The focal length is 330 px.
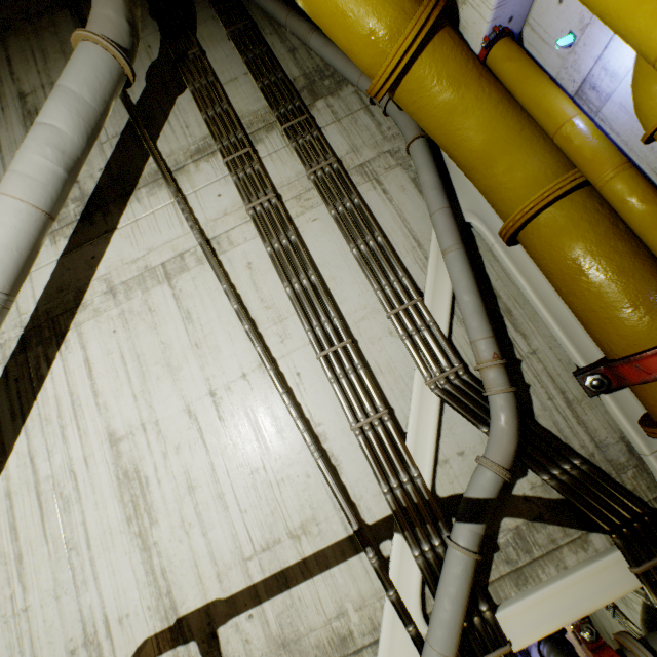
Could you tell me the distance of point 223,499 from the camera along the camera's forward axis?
3.50 meters

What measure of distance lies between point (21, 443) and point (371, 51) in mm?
5750

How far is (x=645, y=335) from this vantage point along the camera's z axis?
266 cm

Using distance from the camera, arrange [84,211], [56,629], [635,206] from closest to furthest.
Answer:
[635,206] → [56,629] → [84,211]

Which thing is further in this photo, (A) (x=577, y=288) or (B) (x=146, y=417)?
(B) (x=146, y=417)

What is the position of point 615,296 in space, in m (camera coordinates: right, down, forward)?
(2.41, -0.27, 2.76)

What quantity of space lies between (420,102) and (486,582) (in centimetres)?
465

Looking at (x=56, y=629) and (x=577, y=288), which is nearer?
(x=577, y=288)

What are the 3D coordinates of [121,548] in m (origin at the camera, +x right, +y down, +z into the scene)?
(-2.20, 2.34, 3.49)

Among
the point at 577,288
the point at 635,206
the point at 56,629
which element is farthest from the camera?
the point at 56,629

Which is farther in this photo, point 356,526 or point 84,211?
point 84,211

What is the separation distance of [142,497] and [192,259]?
2.85 meters

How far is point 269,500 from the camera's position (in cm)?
344

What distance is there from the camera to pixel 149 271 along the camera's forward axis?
4.32m

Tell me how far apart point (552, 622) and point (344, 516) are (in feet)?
6.40

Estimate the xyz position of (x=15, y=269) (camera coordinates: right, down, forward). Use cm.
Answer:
(-314, -59, 330)

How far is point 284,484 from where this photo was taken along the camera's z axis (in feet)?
11.4

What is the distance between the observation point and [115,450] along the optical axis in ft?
12.4

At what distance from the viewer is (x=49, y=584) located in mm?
3488

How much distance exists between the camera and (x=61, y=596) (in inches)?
136

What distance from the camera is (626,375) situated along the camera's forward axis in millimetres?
2750

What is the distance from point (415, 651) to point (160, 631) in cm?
246

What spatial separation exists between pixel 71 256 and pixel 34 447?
8.16ft
